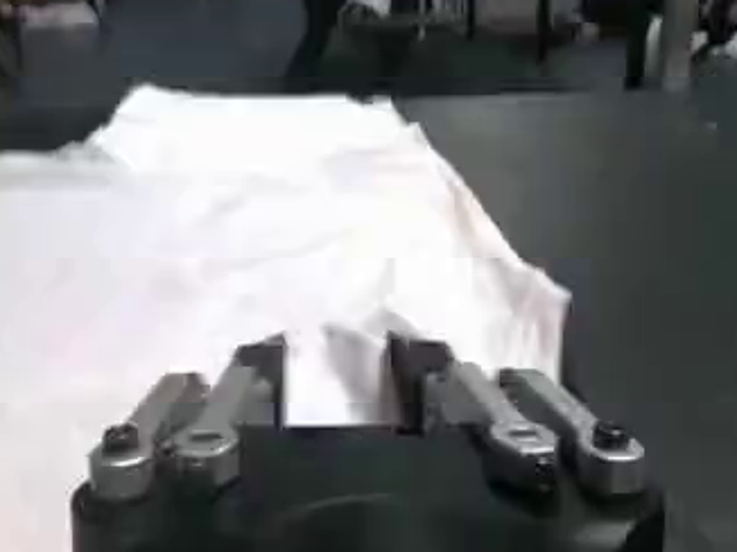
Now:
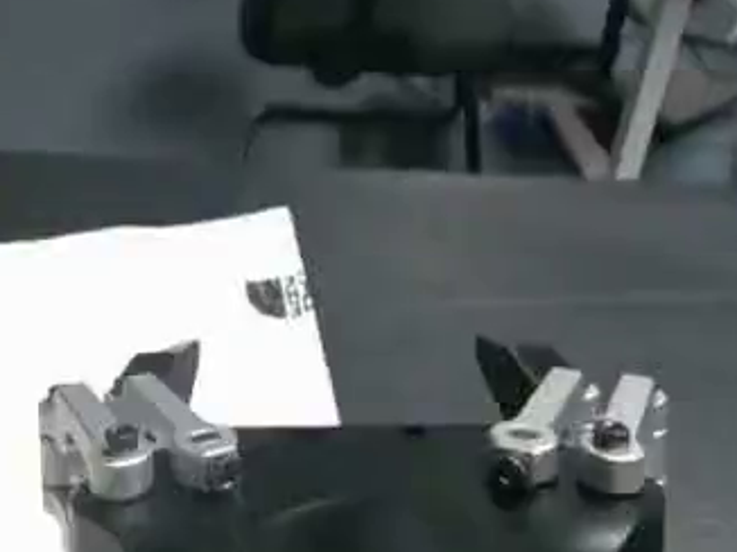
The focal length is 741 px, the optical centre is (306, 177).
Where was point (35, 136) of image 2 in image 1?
hidden
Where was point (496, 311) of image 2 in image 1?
[481, 152]
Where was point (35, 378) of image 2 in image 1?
[149, 198]
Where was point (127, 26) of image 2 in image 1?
hidden
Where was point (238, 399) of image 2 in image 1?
[293, 197]
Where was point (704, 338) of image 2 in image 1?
[636, 155]
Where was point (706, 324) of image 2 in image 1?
[639, 149]
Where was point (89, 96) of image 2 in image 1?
hidden
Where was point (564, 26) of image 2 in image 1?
hidden
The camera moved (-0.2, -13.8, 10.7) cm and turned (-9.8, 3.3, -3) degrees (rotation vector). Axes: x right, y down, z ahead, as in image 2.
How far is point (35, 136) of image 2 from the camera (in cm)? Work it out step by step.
Same point in image 1: hidden, so can't triangulate
Estimated depth: about 205.2 cm
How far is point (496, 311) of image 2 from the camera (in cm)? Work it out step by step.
Same point in image 1: (481, 152)
Lens distortion: small
Without the rotation = (481, 152) rotated by (9.8, -3.3, 3) degrees = (444, 32)
Parallax in y = 32 - 311 = -279 px
Pixels from centre = 32 - 177 = -145 px
Depth = (focal length * move down - pixels from centre * move ahead) / parallax = (741 * (-13.8) - (-145) * 10.7) / (-279) = (-10225.8 - (-1551.5)) / (-279) = -8674.3 / (-279) = 31.1 cm
